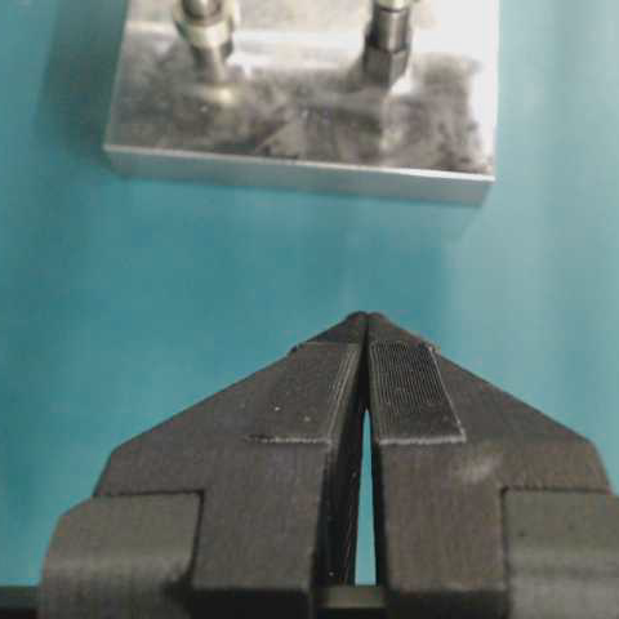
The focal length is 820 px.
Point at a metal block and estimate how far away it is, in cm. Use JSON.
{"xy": [289, 110], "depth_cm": 31.7}
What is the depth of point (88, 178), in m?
0.33
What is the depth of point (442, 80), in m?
0.33
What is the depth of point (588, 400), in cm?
31.0
